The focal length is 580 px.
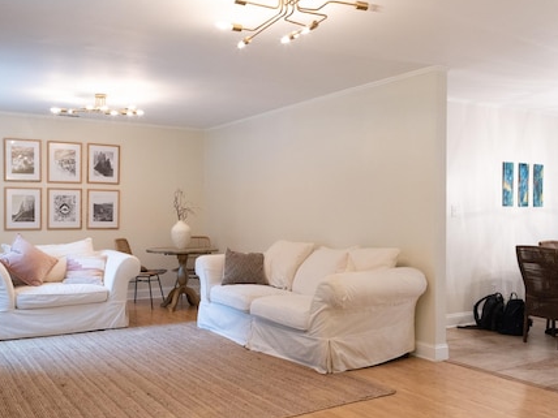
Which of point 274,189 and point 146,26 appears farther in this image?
point 274,189

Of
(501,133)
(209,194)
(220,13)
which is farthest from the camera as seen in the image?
(209,194)

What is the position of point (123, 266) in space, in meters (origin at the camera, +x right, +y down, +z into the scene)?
(-1.62, 0.59, 6.05)

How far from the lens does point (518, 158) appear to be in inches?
265

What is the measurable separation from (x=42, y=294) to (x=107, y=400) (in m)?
2.20

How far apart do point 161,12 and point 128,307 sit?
4.75 m

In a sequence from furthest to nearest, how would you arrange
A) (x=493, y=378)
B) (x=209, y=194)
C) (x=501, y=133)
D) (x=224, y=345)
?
(x=209, y=194)
(x=501, y=133)
(x=224, y=345)
(x=493, y=378)

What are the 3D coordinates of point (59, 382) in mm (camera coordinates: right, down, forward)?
(-1581, 1246, 4223)

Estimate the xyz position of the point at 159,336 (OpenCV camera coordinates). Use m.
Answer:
(-1.16, 1.24, 5.70)

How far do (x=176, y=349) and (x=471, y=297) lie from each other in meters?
3.28

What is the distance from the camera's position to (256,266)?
5.96m

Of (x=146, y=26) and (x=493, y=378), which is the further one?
(x=493, y=378)

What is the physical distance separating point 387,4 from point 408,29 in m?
0.52

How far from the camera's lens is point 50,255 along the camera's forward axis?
21.1 ft

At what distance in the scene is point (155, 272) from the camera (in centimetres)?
740

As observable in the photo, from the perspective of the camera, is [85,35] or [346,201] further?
[346,201]

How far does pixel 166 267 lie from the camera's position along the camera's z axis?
826 centimetres

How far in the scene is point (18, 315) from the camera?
556cm

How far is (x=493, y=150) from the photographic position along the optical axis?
6491mm

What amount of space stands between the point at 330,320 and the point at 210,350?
1275mm

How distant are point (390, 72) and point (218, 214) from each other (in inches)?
155

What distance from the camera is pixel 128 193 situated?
26.1ft

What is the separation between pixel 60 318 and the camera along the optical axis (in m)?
5.78
